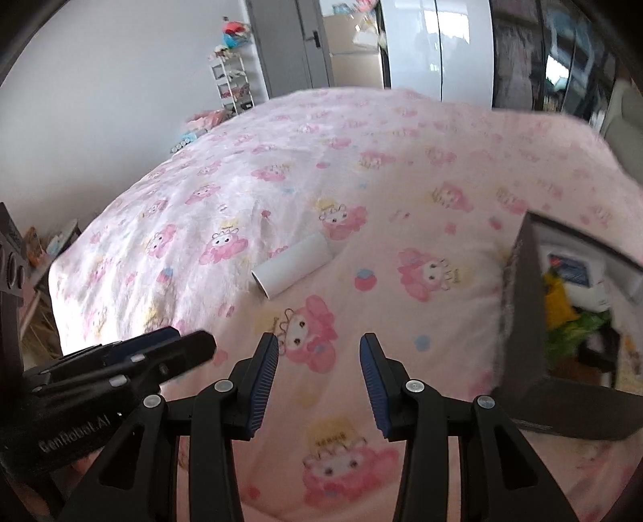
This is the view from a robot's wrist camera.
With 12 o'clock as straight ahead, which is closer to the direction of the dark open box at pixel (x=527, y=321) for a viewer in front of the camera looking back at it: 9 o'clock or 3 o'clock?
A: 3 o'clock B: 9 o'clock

B

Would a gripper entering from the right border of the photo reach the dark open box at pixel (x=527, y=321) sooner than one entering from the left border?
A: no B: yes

B

